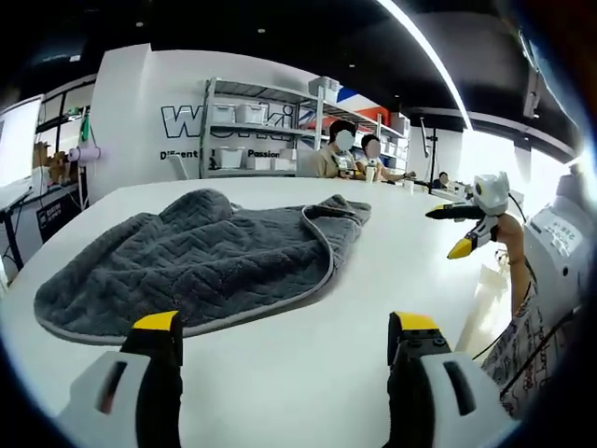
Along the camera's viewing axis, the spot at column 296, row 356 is 0.13 metres out.
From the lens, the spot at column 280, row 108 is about 3.03 metres away.
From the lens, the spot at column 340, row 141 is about 1.83 metres away.
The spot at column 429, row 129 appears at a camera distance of 4.25 metres.
